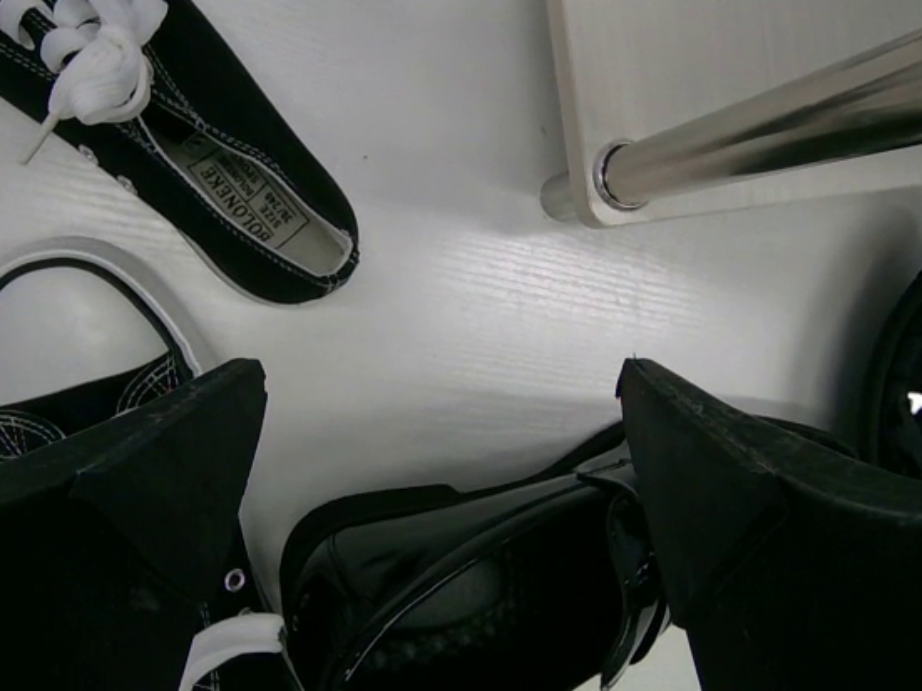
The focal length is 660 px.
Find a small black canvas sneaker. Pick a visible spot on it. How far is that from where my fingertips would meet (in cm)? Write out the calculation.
Where the fingertips would meet: pixel (441, 370), depth: about 14.9 cm
Small black canvas sneaker: pixel (51, 5), depth: about 21.7 cm
Forward = object depth - fingertip depth = 21.7 - 14.9 = 6.8 cm
Right of the fingertips: about -13.3 cm
Down from the fingertips: about -11.4 cm
Straight-line distance = sqrt(forward^2 + right^2 + down^2) = sqrt(6.8^2 + (-13.3)^2 + (-11.4)^2) = 18.8 cm
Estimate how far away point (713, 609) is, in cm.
9.5
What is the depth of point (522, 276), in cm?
33.7
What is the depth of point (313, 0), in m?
0.303
